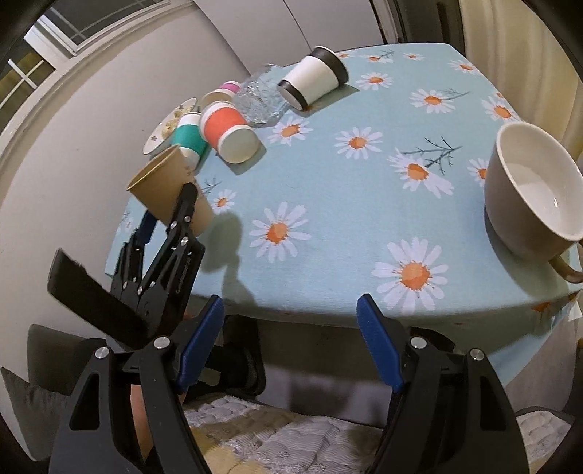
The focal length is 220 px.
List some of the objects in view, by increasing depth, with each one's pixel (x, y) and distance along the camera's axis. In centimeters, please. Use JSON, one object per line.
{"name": "beige ceramic mug", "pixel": [158, 185], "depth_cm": 16.8}
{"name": "black and white cup", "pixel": [321, 72], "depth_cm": 23.7}
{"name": "orange and white cup", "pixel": [221, 124], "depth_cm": 25.7}
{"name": "teal and white cup", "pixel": [187, 135], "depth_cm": 31.7}
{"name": "orange and white cup", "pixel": [227, 91], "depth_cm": 32.7}
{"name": "pink paper cup", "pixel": [234, 86], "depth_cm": 35.4}
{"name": "white plate", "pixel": [155, 139], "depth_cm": 52.3}

